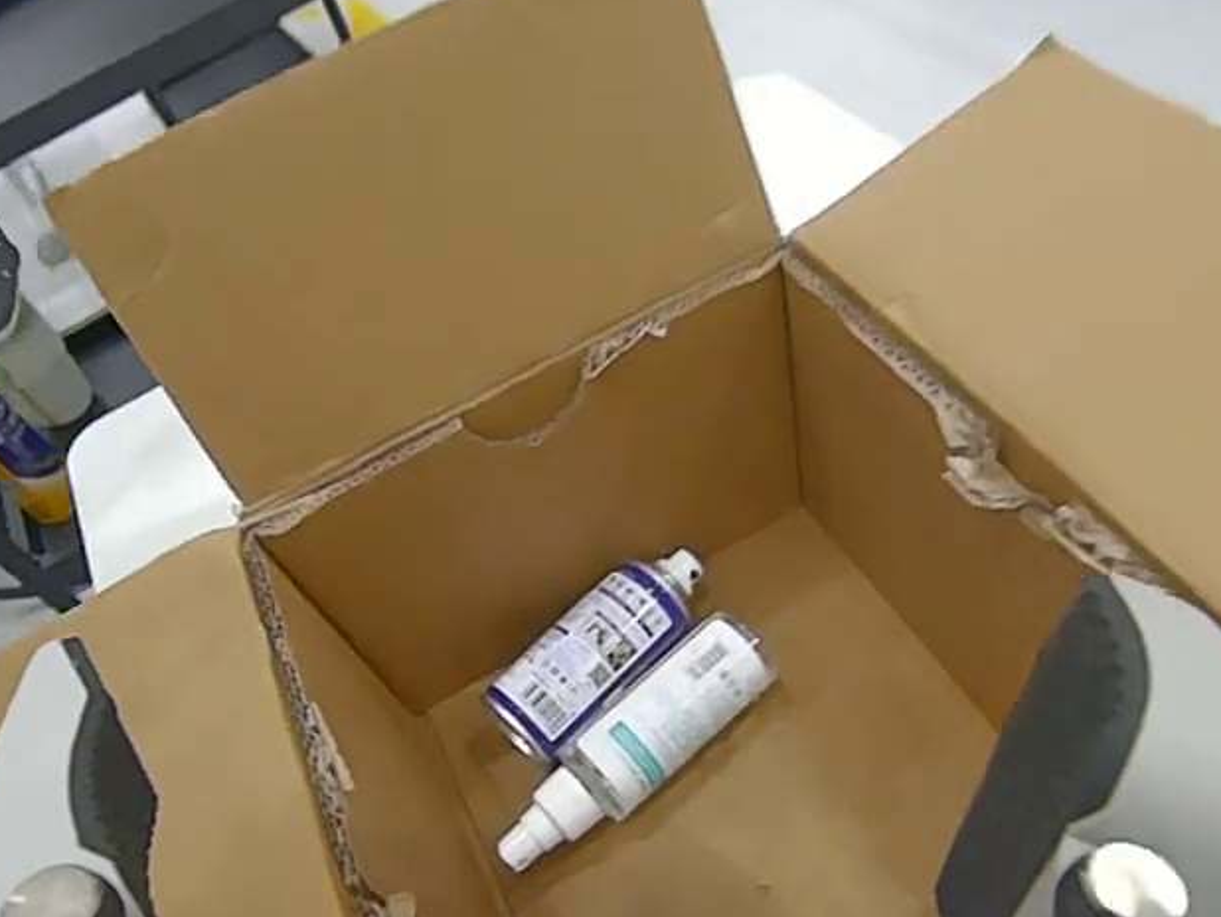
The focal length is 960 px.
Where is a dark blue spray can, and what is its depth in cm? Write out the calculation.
Location: (591, 655)
Opposite edges: (510, 735), (690, 555)
Size in the image = sqrt((690 - 510)**2 + (735 - 555)**2) = 255 px
True size ~ 11.5 cm
Depth = focal length * true size / size in the image = 960 * 11.5 / 255 = 43.3 cm
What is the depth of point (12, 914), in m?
0.081
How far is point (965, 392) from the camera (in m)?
0.303
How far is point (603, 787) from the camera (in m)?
0.382
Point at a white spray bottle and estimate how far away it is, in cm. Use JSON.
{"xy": [645, 732], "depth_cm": 38.6}
